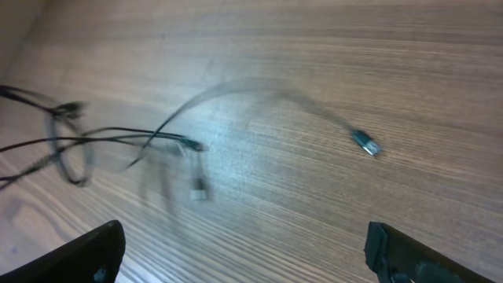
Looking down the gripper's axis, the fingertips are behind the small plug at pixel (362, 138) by 18.9cm.
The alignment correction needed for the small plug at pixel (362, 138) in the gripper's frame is 12.6cm right and 4.5cm down.
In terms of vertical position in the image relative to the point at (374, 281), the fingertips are further up.
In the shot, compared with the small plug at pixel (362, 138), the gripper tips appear lower.
